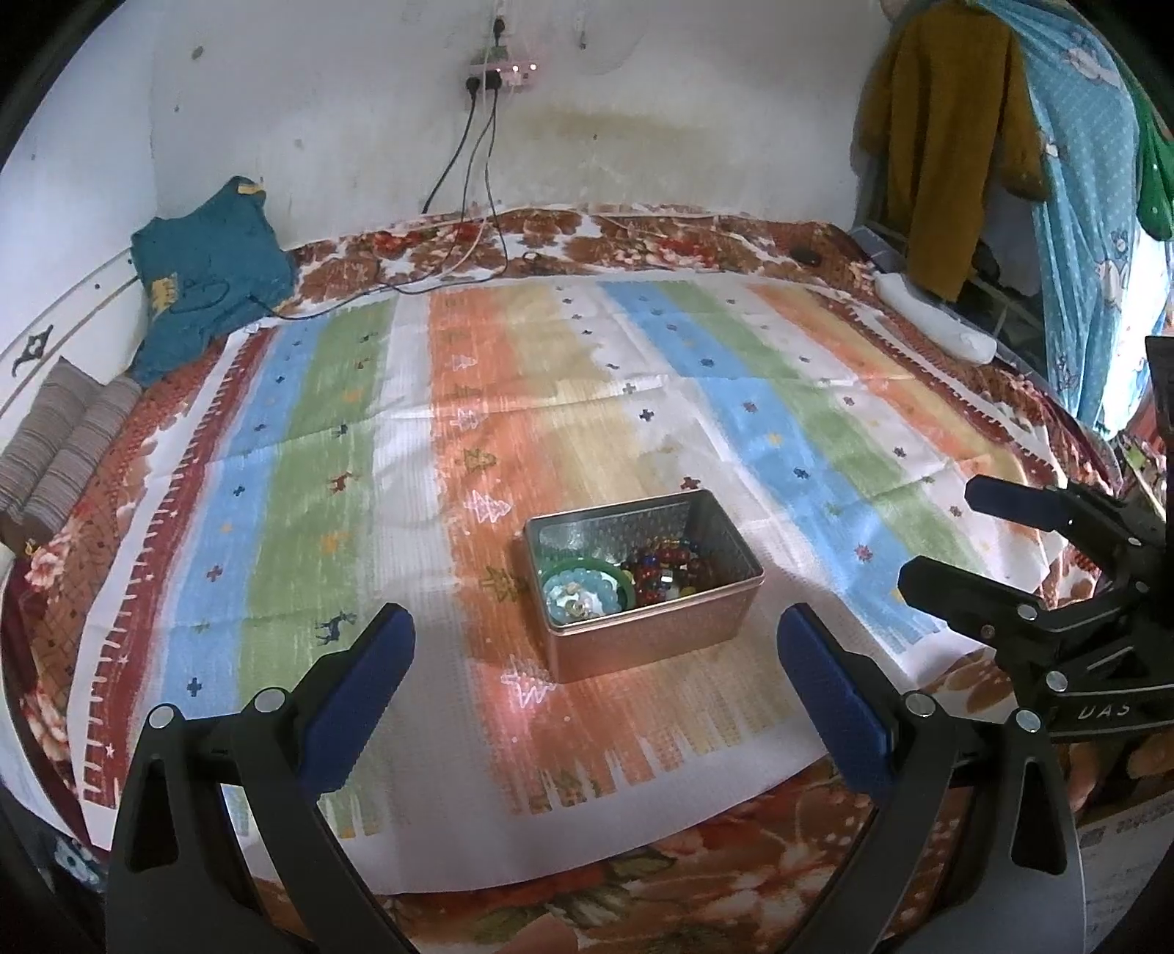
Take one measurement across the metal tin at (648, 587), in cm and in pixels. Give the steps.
Physical size ≈ 11.0 cm
Edge pixels: (628, 503), (665, 658)
Apparent size = √((665 − 628)² + (658 − 503)²) = 159 px
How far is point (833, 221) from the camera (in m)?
1.140
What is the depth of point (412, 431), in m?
0.441
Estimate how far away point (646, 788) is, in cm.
21.3
